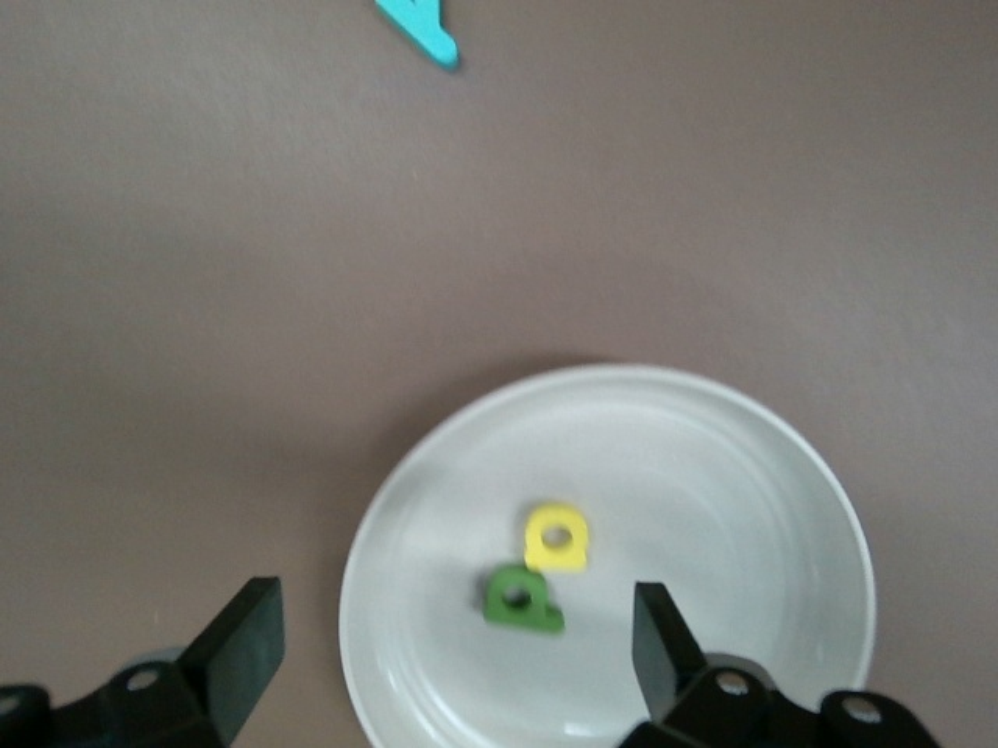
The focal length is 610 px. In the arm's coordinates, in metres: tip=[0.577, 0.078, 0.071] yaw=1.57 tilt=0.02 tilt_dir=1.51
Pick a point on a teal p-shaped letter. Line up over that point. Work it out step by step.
Teal p-shaped letter: at (434, 45)
Going straight down, the gripper lands at: (469, 509)
Offset right in the image: about -0.009 m
Offset up in the image: about 0.169 m
Image right, in the arm's axes = (cos(yaw), sin(yaw)) = (cos(1.57), sin(1.57)) = (0.001, 1.000)
Image up, in the arm's axes = (-sin(yaw), cos(yaw)) = (-1.000, 0.001)
Move = offset right * image right + offset up * image up = -0.009 * (0.001, 1.000) + 0.169 * (-1.000, 0.001) = (-0.169, -0.009) m
Goal = tip + move = (0.577, 0.078) + (-0.169, -0.009) = (0.408, 0.069) m
Length of the move = sqrt((-0.169)^2 + (-0.009)^2) = 0.169 m
Lined up already (within 0.02 m)? 0.169 >= 0.02, so no
